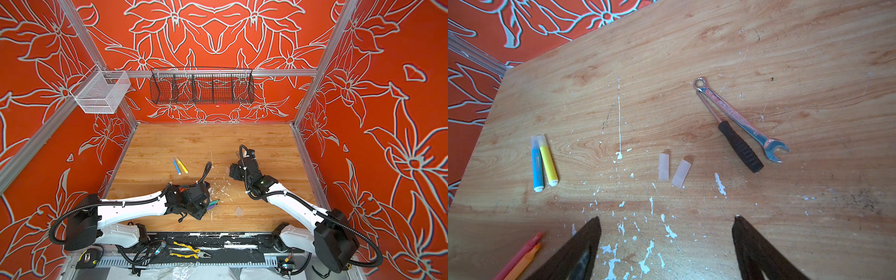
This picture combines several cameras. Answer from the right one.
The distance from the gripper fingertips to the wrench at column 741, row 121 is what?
179 mm from the fingertips.
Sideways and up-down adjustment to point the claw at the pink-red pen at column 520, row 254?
Move the gripper 257 mm to the left and 215 mm down.
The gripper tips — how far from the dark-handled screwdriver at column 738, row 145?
I'd put it at 146 mm.
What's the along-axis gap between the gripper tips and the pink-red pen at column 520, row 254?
Approximately 100 mm.
